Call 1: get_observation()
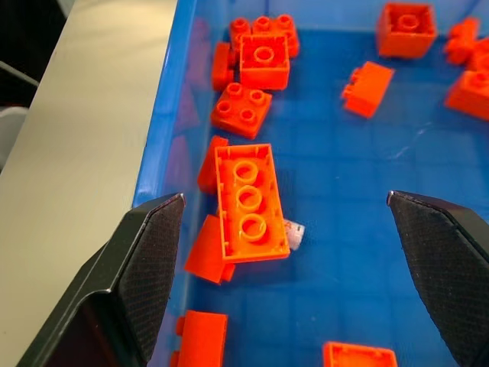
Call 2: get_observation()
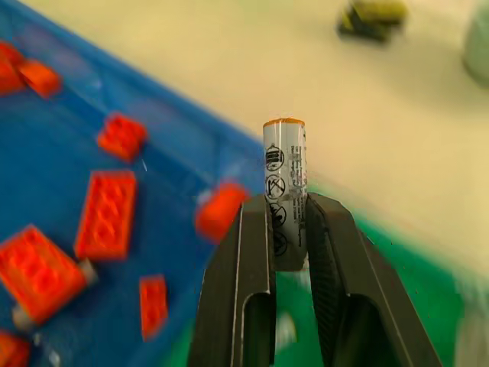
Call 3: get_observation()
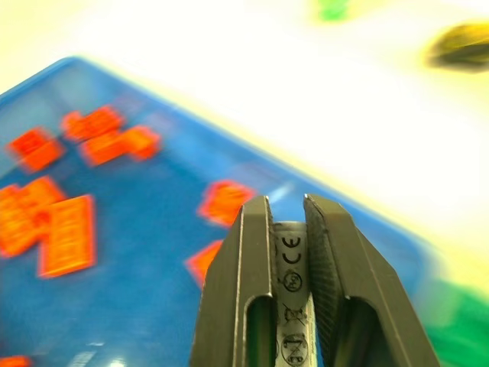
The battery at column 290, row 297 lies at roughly 8.2cm from the camera.
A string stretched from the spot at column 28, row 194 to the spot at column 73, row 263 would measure 8.5cm.
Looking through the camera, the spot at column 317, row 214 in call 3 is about 7.7cm away.
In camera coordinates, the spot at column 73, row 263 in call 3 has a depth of 22.5cm.
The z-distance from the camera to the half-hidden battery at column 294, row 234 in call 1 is 16.1cm.
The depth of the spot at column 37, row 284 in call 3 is 22.0cm.
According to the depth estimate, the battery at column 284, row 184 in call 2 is 9.1cm from the camera.
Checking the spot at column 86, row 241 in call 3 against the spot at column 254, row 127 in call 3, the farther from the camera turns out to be the spot at column 254, row 127 in call 3.
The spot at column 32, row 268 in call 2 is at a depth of 17.7cm.
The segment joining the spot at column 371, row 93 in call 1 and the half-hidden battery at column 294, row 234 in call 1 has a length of 10.5cm.
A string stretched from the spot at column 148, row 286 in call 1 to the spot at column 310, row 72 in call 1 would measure 19.3cm.
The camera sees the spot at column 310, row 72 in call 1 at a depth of 21.5cm.
